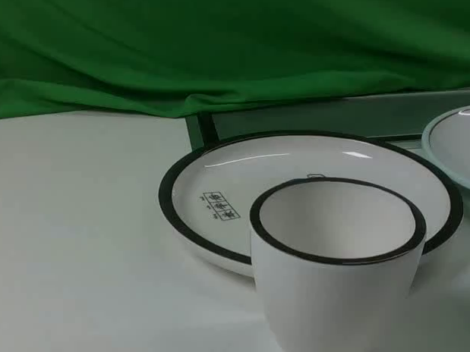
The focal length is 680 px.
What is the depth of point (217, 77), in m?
0.614
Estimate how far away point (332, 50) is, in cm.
61.6
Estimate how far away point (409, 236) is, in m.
0.298
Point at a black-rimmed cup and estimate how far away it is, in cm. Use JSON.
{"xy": [335, 227], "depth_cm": 33.5}
